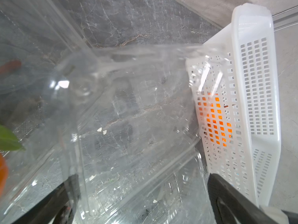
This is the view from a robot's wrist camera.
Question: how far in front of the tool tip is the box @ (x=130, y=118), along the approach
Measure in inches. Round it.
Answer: 4 inches

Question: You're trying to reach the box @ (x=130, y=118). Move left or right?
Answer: left

